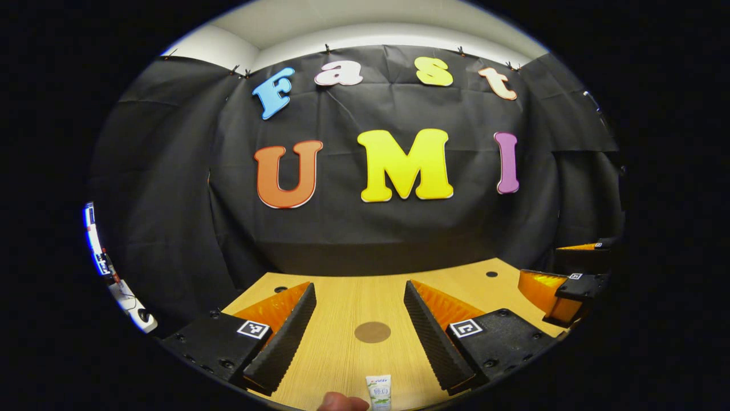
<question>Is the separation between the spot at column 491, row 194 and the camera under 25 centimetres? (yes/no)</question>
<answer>No</answer>
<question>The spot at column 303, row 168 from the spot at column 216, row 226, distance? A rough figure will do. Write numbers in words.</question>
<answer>Forty-five centimetres</answer>
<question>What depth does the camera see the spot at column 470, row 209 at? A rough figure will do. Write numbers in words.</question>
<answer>Fifty-seven centimetres</answer>
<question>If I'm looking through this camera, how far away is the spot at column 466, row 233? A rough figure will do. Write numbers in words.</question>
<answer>Fifty-nine centimetres</answer>
